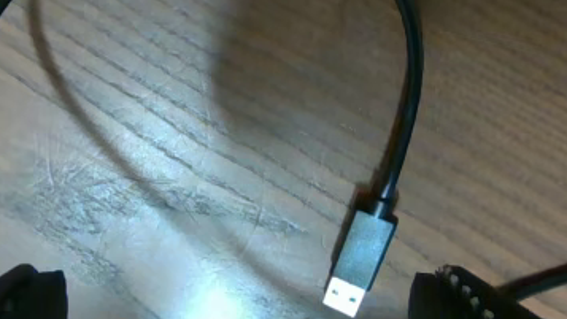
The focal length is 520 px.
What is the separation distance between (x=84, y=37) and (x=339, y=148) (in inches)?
3.60

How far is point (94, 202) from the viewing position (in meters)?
0.179

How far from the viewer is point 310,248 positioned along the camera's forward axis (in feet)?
0.605

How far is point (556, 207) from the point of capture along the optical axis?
0.592 feet

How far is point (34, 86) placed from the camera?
0.166m

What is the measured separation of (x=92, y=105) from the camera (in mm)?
168

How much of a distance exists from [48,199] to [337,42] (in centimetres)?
11.4

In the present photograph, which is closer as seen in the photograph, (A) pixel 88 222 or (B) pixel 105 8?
(B) pixel 105 8

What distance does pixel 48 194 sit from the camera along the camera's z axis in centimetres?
17.8

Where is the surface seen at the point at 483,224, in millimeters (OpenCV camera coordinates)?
(67, 21, 182)

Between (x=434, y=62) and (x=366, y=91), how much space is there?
0.023 metres

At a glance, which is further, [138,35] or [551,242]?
[551,242]

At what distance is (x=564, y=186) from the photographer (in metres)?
0.178

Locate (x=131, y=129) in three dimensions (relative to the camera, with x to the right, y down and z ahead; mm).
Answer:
(-52, -10, 171)

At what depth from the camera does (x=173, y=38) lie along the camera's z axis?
16.2 cm

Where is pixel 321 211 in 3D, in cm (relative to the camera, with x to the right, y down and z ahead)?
(1.3, 1.8, 18.0)

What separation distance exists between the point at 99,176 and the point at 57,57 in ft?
0.141

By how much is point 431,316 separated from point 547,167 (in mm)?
97

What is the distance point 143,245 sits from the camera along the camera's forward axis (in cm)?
18.4
